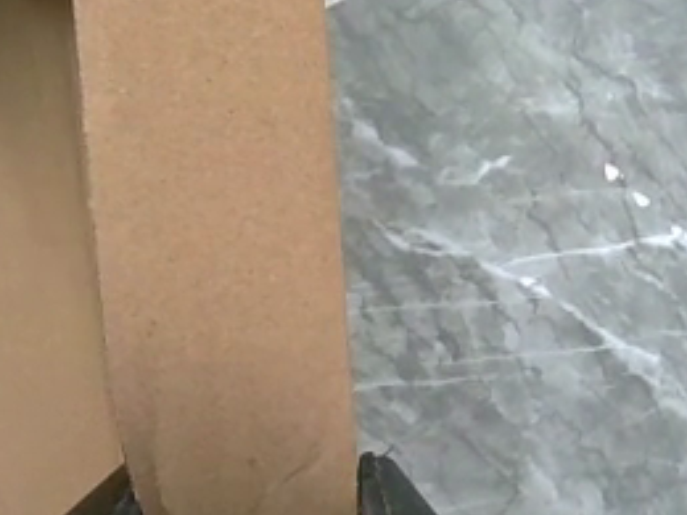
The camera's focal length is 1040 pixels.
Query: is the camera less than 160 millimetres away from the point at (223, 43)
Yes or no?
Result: yes
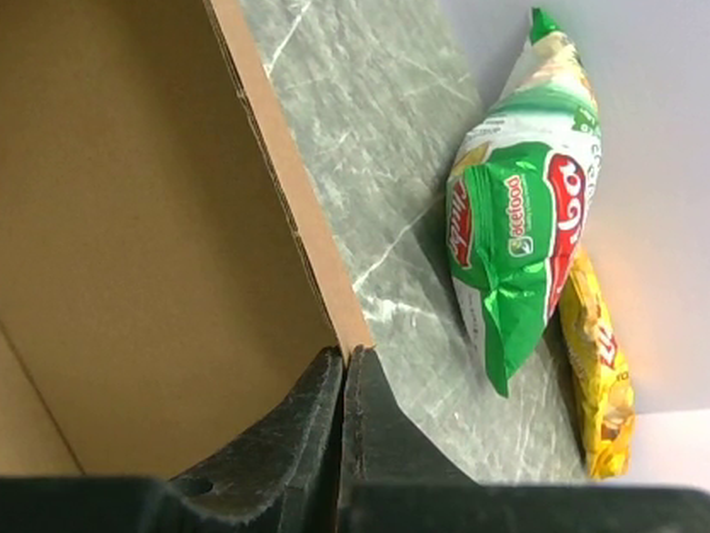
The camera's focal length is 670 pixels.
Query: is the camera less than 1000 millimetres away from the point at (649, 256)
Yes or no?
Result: yes
